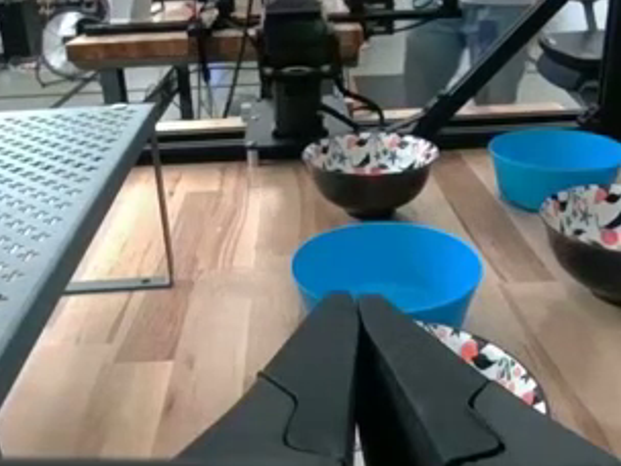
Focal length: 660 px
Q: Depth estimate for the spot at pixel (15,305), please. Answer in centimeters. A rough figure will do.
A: About 21 centimeters from the camera.
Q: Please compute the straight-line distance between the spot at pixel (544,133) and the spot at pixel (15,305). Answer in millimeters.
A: Straight line: 590 millimeters.
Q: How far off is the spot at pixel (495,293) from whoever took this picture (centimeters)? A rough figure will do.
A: Depth: 47 centimeters.
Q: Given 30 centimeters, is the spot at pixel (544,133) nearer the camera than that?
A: no
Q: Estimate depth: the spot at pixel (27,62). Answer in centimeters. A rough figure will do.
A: That's 405 centimeters.
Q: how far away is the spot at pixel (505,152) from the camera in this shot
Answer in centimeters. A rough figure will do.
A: Maybe 67 centimeters.
